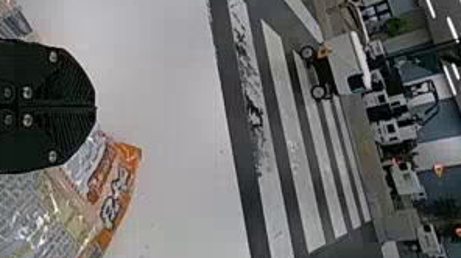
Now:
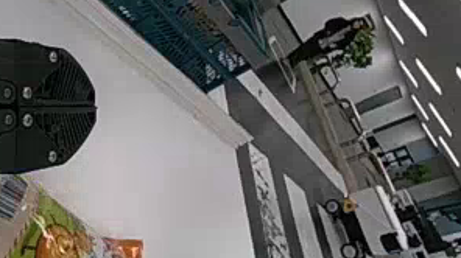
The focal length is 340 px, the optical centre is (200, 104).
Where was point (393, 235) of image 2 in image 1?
[359, 76]
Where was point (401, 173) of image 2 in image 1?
[378, 27]
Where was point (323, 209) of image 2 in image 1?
[298, 55]
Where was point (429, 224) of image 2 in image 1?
[394, 71]
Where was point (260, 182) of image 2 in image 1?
[237, 25]
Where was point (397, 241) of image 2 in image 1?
[362, 81]
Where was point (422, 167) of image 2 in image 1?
[400, 20]
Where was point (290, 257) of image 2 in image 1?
[263, 94]
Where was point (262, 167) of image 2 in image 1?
[239, 11]
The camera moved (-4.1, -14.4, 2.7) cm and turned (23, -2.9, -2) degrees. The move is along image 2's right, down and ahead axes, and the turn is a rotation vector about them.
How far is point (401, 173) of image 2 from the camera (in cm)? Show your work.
Same point in image 1: (378, 27)
Lens distortion: small
With the camera's turn undone = (378, 27) rotated by (-23, 2.9, 2) degrees = (400, 172)
Disparity in x = 400 - 401 = -1 px, too small to triangulate
Depth by eye: about 1363.6 cm
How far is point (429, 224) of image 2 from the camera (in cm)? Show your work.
Same point in image 1: (394, 71)
Lens distortion: small
With the camera's turn undone = (394, 71) rotated by (-23, 2.9, 2) degrees = (426, 220)
Disparity in y = 220 - 224 = -4 px, too small to triangulate
Depth by eye: about 829.5 cm
